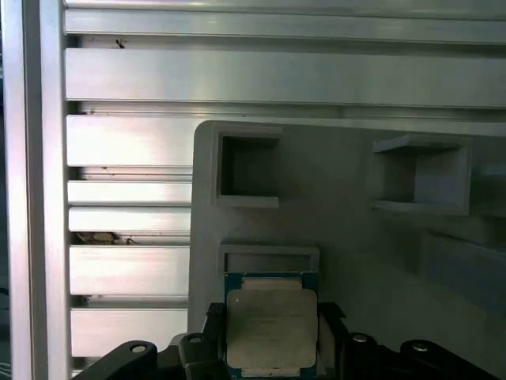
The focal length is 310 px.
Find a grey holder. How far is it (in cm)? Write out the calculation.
Position in the image: (425, 169)
Edges: (383, 171), (469, 177)
Apparent size = sqrt((469 - 383)^2 + (177 - 171)^2) = 86 px
Actual size: about 4.6 cm
Distance from the camera = focal length * actual size / apparent size = 310 * 4.6 / 86 = 16.6 cm
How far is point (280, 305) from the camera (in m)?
0.145
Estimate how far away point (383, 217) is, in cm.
19.0
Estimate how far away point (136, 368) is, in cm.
9.5
